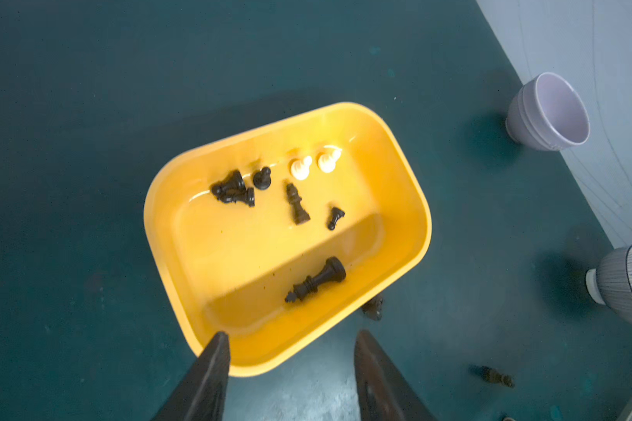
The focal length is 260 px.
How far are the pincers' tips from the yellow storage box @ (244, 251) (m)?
I'd put it at 0.168 metres.
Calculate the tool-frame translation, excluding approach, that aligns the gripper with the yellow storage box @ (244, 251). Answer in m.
You'd move 0.046 metres to the left and 0.066 metres down.
